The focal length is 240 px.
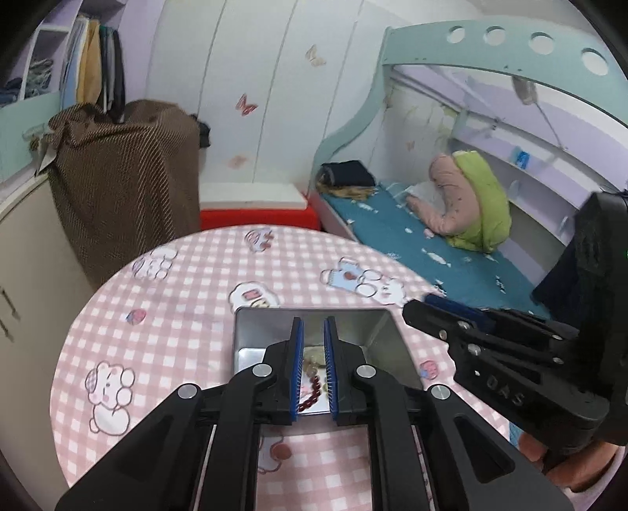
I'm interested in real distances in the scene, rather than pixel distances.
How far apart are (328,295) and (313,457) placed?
0.210 meters

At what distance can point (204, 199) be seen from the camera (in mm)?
1191

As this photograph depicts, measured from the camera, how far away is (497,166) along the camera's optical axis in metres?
1.283

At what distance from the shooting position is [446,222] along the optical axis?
1261 millimetres

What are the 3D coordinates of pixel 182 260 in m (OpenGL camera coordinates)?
(-0.195, 0.004, -0.319)

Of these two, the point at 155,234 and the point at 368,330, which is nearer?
the point at 368,330

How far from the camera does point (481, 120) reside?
1.374 meters

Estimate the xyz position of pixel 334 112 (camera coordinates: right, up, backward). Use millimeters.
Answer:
(125, 967, -1340)

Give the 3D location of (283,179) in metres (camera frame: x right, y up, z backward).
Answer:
(-0.214, 0.559, -1.549)

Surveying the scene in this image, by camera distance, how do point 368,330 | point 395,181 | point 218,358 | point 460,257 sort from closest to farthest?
point 218,358
point 368,330
point 460,257
point 395,181

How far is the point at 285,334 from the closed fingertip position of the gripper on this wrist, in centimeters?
10.4

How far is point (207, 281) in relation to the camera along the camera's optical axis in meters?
0.299

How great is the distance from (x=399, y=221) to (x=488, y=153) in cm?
98.5

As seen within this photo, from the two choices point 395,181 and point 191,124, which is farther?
point 395,181

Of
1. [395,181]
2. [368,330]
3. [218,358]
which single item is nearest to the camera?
[218,358]

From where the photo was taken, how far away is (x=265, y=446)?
0.524 feet

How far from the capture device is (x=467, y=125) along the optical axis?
1.516 m

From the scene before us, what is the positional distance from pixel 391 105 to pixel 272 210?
112.4cm

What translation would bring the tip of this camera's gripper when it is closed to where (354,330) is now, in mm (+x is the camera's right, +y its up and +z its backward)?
(40, -34, -109)

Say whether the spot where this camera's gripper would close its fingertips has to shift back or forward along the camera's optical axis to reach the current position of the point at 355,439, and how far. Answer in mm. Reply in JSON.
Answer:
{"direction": "forward", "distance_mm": 47}

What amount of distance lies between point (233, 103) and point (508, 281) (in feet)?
6.287

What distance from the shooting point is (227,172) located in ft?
4.527

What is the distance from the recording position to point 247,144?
131.5cm

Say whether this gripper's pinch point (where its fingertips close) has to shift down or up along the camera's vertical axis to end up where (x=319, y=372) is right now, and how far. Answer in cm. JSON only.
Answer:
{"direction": "down", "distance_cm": 7.5}

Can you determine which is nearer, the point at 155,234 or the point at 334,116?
the point at 155,234

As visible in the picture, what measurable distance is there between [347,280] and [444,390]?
30.1cm

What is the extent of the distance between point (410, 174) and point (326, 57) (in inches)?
44.89
